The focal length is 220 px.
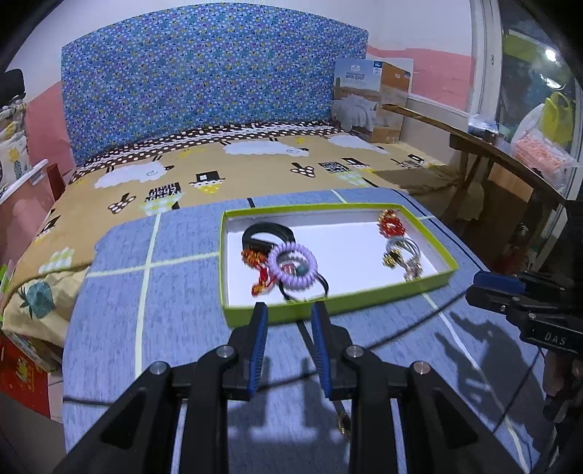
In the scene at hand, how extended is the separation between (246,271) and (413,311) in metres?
0.192

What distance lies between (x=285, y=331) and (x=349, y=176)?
0.593 m

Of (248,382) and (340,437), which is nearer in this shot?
(248,382)

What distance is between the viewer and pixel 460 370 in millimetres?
153

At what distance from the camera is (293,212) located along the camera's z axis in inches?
11.94

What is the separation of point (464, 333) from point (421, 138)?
53.85 inches

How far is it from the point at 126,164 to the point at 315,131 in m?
1.037

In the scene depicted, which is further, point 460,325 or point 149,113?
point 149,113

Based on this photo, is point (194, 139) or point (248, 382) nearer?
point (248, 382)

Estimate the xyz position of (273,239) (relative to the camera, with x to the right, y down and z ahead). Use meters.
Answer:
(-0.020, -0.014, 0.290)

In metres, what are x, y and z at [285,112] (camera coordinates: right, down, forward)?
(-0.018, -0.870, 1.218)

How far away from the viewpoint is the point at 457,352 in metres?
0.169

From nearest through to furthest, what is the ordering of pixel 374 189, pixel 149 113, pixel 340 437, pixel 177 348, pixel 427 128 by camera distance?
pixel 340 437, pixel 177 348, pixel 374 189, pixel 149 113, pixel 427 128

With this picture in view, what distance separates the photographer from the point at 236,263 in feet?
0.835

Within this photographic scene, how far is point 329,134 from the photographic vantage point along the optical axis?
116.5 centimetres

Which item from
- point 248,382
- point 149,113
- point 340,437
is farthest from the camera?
point 149,113

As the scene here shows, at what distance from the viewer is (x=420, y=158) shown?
1.002 metres

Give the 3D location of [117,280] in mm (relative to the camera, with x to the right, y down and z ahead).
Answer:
(-210, 36, 216)

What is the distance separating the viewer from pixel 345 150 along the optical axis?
3.043 ft

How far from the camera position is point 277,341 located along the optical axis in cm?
18.6

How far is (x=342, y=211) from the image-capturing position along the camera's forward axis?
1.045 ft

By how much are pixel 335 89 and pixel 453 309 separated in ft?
4.858

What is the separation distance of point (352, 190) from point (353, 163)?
44.1 centimetres
